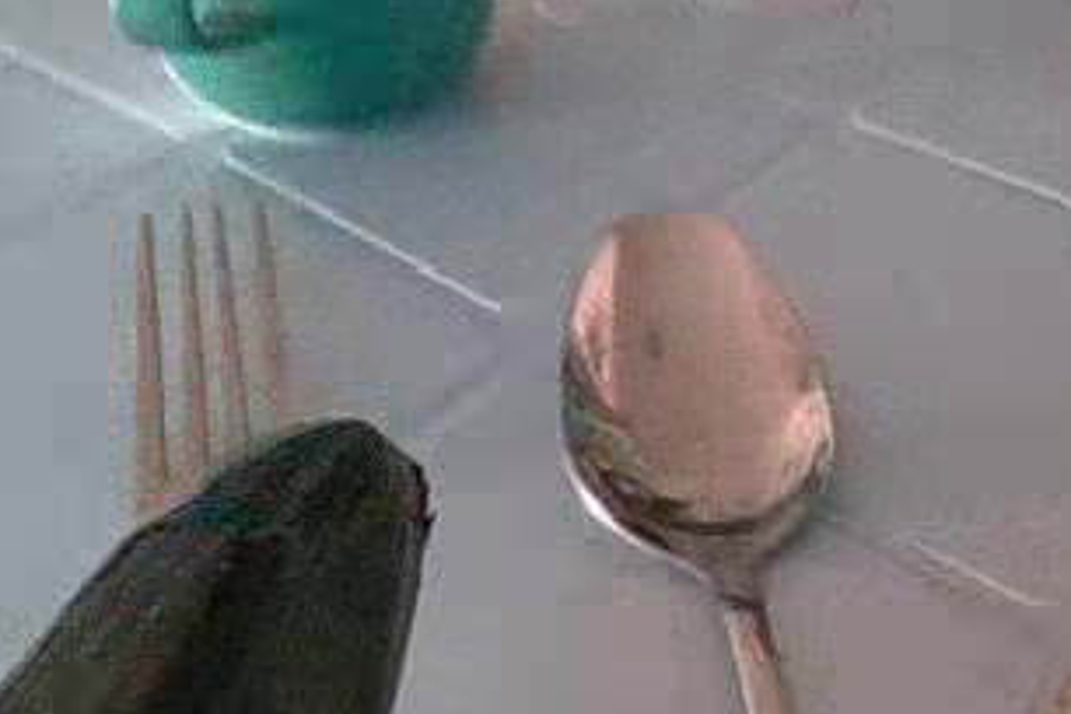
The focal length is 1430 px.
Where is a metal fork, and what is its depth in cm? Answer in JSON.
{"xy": [169, 463], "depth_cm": 21.2}
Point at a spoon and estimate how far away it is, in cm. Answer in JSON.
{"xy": [698, 418], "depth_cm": 20.5}
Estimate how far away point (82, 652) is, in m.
0.07
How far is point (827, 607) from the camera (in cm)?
18.8
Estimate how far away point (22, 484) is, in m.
0.21
